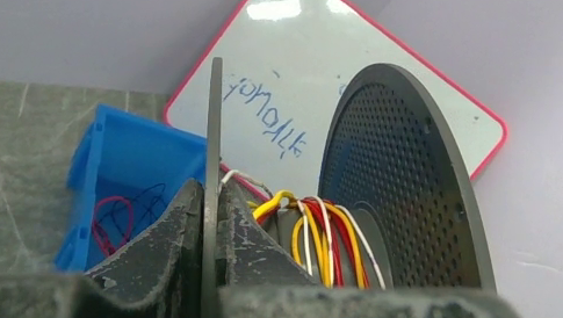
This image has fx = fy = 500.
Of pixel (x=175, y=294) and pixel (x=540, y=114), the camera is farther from pixel (x=540, y=114).
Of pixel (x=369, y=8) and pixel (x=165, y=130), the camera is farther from pixel (x=369, y=8).
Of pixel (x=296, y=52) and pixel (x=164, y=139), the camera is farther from pixel (x=296, y=52).
